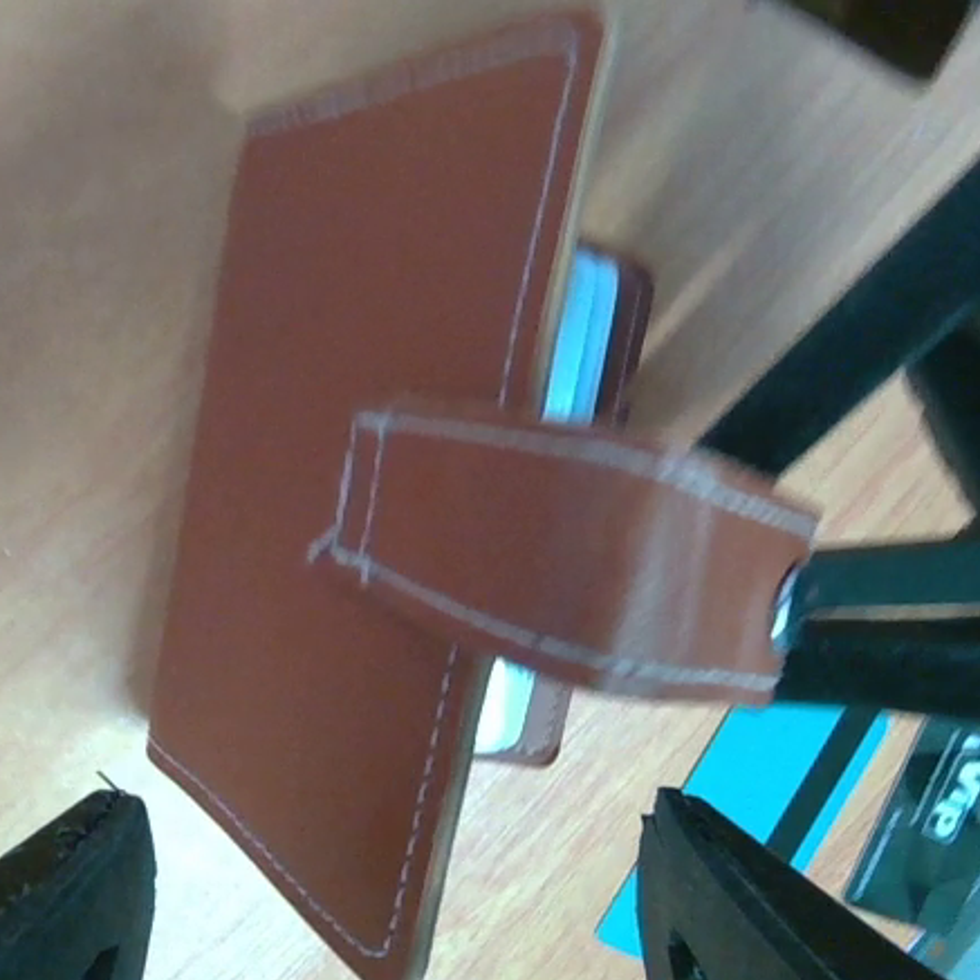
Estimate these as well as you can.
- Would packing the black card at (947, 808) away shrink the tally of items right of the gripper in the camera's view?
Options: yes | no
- yes
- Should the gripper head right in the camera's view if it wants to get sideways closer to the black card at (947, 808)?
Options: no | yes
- yes
